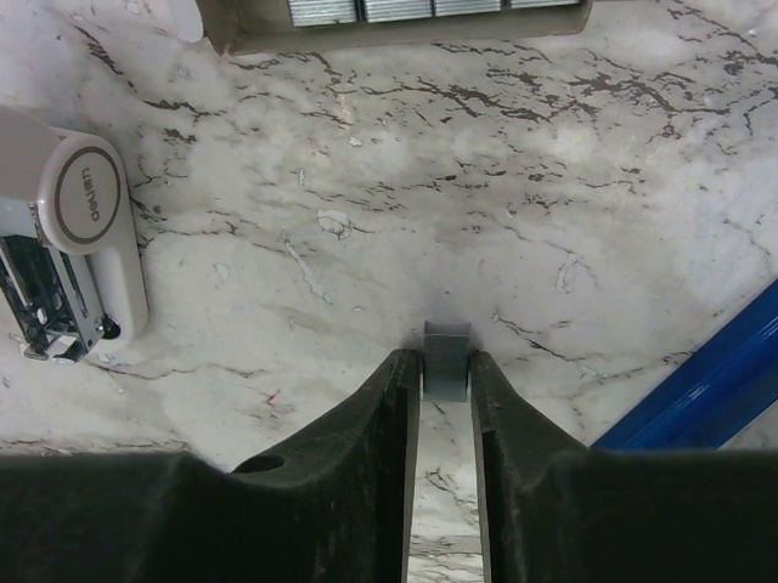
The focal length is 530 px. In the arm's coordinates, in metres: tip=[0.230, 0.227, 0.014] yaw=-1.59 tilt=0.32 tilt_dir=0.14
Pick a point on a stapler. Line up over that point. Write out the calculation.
Stapler: pixel (35, 179)
Where the gripper would land: (444, 361)
Gap right in the picture ≈ -0.073 m
Gap up in the picture ≈ 0.063 m
Picture right, in the arm's axes = (cos(yaw), sin(yaw)) = (cos(-1.59), sin(-1.59)) = (-0.019, -1.000)
Picture up, in the arm's axes = (-sin(yaw), cos(yaw)) = (1.000, -0.019)
Move = gap right × picture right + gap up × picture up = -0.073 × (-0.019, -1.000) + 0.063 × (1.000, -0.019) = (0.064, 0.072) m
Target = tip + move = (0.230, 0.227) + (0.064, 0.072) = (0.294, 0.299) m
Distance to move = √(0.064² + 0.072²) = 0.096 m
Lined up already (within 0.02 m)? 0.096 ≥ 0.02, so no
